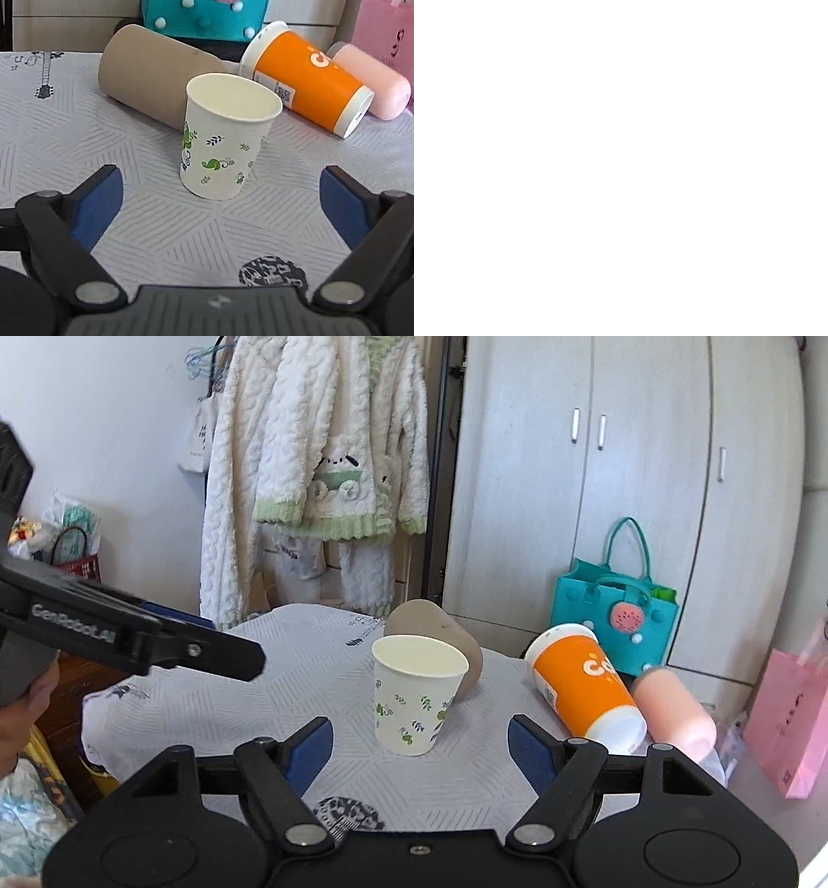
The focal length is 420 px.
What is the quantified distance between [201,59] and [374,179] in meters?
0.202

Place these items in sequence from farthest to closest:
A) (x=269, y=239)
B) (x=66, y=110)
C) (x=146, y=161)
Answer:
(x=66, y=110) → (x=146, y=161) → (x=269, y=239)

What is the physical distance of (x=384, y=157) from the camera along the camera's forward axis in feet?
1.377

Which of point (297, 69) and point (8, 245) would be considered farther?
point (297, 69)

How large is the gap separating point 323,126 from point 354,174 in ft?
0.225

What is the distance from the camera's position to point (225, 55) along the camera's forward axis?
96.1 centimetres

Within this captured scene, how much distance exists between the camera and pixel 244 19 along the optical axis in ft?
3.126

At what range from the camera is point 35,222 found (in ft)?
0.294

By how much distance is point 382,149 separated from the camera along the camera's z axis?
432mm

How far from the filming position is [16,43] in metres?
0.982

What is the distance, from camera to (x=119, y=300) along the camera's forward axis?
6.6 centimetres

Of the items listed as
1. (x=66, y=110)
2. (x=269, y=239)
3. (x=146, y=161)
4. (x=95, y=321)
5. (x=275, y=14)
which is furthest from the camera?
(x=275, y=14)

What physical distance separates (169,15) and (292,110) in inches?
22.06

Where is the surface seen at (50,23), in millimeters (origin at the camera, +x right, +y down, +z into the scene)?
(-411, -357, 985)

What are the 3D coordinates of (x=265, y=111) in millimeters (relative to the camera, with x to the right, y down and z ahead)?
(43, -42, 306)

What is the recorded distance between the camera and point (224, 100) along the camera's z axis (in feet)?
1.002

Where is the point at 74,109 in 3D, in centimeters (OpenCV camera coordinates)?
(-12.4, -5.1, 37.6)

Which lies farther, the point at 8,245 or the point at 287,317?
the point at 8,245

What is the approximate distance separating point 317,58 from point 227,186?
192 mm

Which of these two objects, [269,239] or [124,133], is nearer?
[269,239]

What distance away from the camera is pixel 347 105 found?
0.399 m

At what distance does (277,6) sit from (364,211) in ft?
3.961

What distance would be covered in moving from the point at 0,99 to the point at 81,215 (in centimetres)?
30.7
